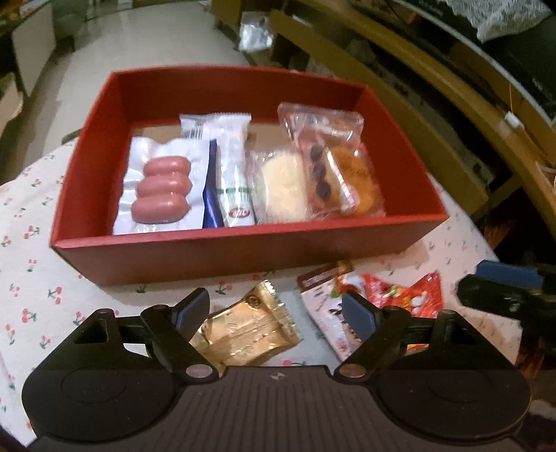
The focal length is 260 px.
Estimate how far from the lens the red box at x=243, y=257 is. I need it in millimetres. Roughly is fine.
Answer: around 158 mm
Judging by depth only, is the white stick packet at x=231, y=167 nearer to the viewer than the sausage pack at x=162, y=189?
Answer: nope
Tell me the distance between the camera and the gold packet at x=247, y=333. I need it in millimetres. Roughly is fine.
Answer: around 143 mm
